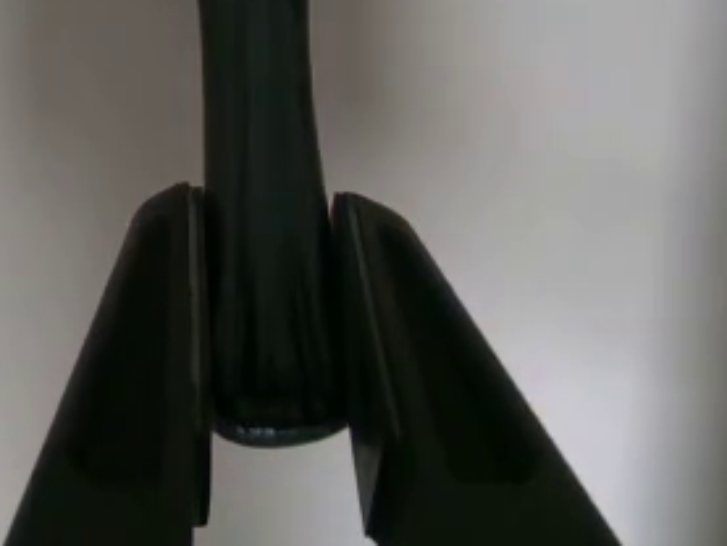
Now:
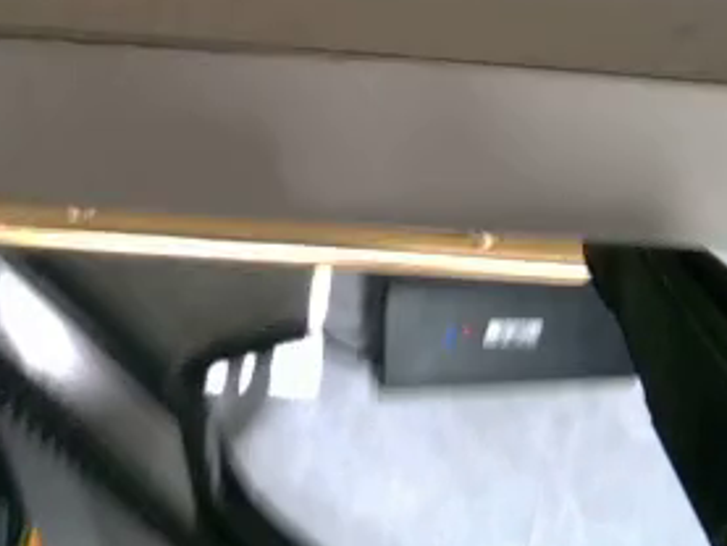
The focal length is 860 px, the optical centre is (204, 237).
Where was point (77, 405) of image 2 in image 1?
out of view
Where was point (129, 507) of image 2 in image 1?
out of view
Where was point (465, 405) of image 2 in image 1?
out of view
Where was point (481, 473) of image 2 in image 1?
out of view
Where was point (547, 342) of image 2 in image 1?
out of view
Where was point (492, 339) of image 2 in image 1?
out of view
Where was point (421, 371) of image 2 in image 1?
out of view
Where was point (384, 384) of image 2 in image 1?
out of view
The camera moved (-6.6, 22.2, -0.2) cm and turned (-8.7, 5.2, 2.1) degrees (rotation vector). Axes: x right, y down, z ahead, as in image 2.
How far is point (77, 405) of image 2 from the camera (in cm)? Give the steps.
In image 1: out of view, so can't triangulate
Depth ≈ 48.6 cm
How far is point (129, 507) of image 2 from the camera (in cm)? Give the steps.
In image 1: out of view, so can't triangulate
Depth ≈ 50.1 cm
